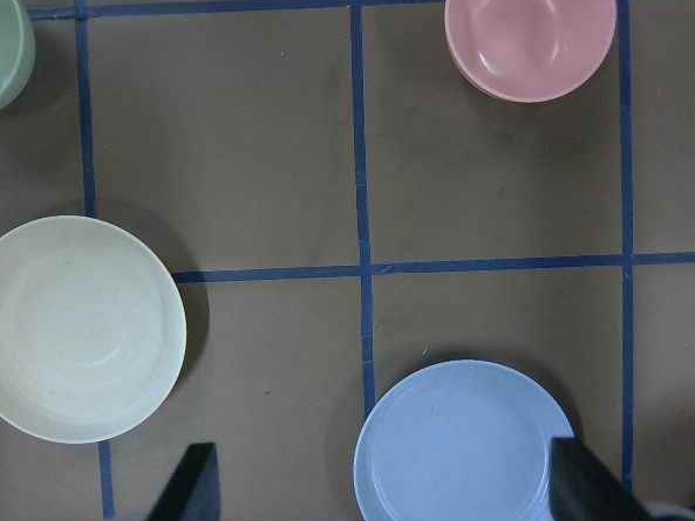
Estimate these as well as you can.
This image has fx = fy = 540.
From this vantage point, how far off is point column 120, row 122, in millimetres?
483 mm
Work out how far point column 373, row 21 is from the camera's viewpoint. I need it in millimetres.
481 mm
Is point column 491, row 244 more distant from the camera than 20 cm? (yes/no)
Yes
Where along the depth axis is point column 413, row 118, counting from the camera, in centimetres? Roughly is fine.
49 cm
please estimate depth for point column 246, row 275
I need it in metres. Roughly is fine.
0.49 m
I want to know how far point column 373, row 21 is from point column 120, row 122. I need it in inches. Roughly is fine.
10 in
